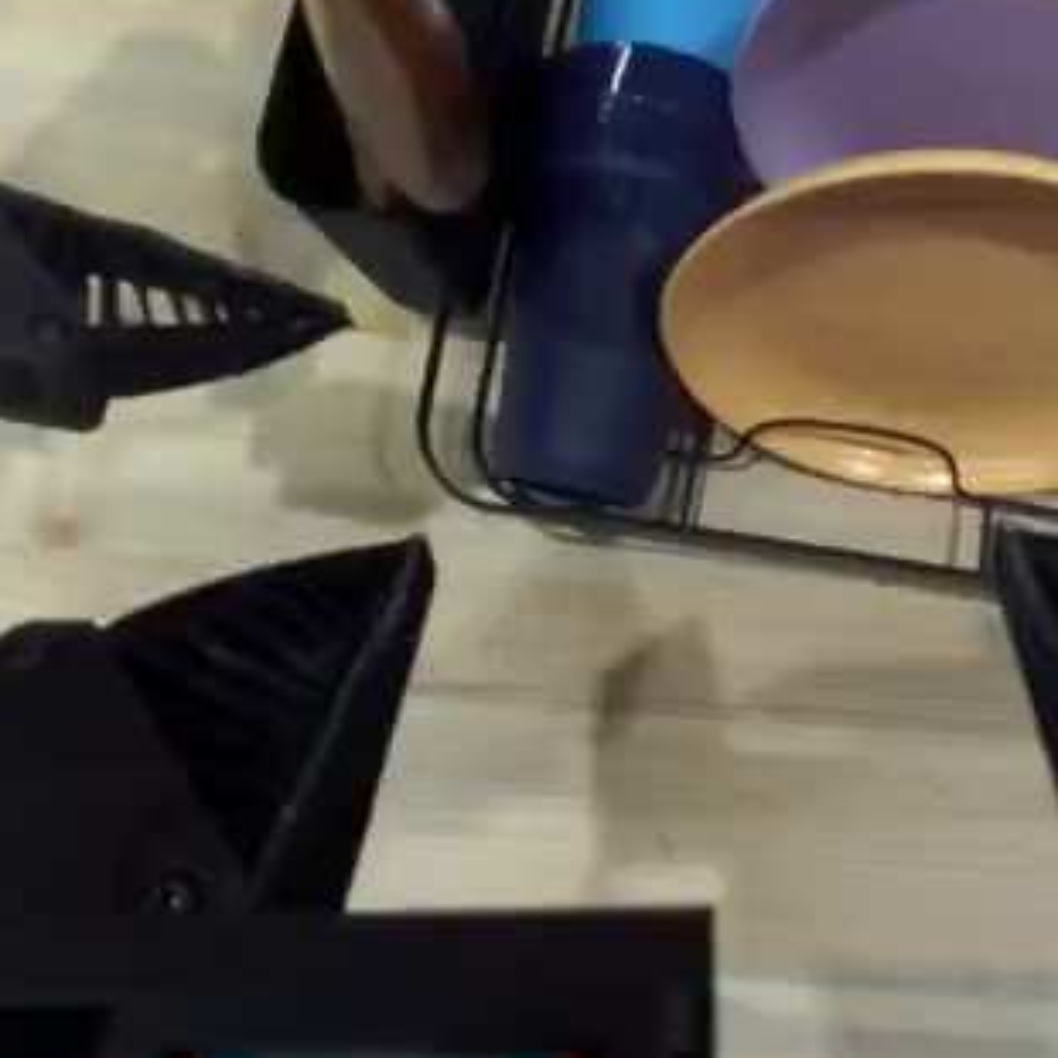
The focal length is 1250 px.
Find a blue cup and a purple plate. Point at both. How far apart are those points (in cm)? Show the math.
Blue cup: pixel (636, 172), depth ≈ 40.1 cm
Purple plate: pixel (1039, 22), depth ≈ 38.9 cm
Gap in the image plane ≈ 13.3 cm
Depth gap = 40.1 - 38.9 = 1.2 cm
Distance = √(gap in the image plane² + depth gap²) = √(13.3² + 1.2²) = 13.4 cm
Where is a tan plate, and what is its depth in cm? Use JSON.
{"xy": [957, 298], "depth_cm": 38.5}
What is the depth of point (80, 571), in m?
0.463
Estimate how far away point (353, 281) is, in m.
0.491
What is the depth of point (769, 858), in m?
0.441
